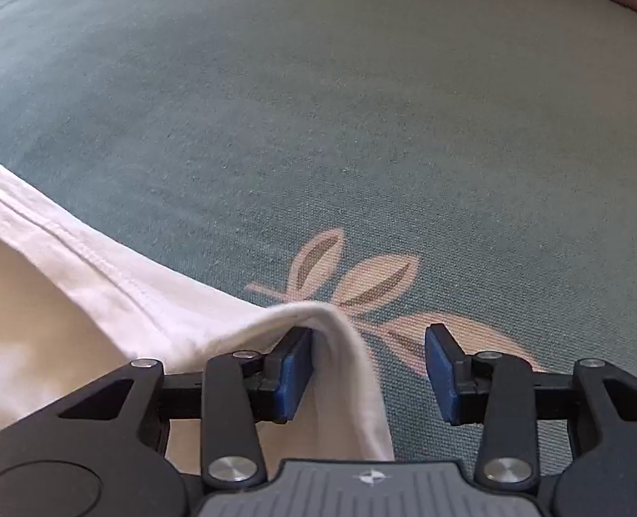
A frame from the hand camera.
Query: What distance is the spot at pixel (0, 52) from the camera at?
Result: about 30.2 centimetres
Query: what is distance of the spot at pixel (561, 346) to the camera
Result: about 17.9 centimetres
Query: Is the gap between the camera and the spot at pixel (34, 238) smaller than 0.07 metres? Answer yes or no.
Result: no
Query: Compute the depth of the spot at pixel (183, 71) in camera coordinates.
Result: about 28.2 centimetres
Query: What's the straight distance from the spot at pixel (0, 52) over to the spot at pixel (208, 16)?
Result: about 19.1 centimetres
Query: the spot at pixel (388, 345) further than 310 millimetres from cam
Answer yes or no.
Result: no
